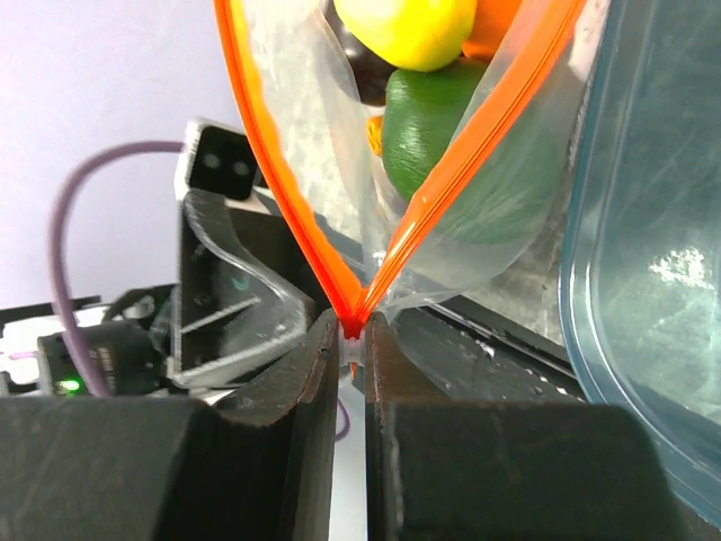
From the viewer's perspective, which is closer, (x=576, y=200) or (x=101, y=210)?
(x=576, y=200)

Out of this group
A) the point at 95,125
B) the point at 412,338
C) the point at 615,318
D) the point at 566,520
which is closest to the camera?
the point at 566,520

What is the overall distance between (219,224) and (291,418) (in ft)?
0.550

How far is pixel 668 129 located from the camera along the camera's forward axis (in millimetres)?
214

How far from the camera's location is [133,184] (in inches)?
23.76

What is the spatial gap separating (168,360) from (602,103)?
263mm

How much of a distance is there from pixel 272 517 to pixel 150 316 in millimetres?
284

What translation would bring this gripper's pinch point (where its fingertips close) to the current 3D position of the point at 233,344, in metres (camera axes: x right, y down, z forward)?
(-0.054, 0.015, 0.043)

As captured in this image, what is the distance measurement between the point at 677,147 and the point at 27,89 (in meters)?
0.640

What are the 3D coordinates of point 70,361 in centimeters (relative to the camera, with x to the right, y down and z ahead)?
(-16.3, 5.1, 23.9)

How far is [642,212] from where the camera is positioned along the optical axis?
8.99 inches

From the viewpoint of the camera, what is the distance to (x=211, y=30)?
0.594 metres

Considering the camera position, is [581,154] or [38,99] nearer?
[581,154]

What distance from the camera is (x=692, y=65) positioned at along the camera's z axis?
202 millimetres

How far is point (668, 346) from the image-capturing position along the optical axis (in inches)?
8.94

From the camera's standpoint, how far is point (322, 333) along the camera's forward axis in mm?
122

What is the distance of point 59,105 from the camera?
53.0 cm

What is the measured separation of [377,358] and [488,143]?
0.066m

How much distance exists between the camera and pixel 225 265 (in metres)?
0.207

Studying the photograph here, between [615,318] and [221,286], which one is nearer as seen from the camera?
[221,286]

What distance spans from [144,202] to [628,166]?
1.961 feet

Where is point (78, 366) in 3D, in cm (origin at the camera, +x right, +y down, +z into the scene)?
(-15.7, 5.3, 23.6)

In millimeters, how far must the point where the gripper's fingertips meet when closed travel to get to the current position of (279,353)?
37

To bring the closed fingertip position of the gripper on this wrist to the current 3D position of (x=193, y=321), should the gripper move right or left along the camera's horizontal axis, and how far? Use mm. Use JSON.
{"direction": "left", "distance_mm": 75}

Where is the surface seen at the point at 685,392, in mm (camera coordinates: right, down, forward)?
(162, 64, 224)

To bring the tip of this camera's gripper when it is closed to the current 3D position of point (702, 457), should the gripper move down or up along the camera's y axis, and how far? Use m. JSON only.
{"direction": "down", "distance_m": 0.077}

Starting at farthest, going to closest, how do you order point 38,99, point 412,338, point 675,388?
1. point 38,99
2. point 412,338
3. point 675,388
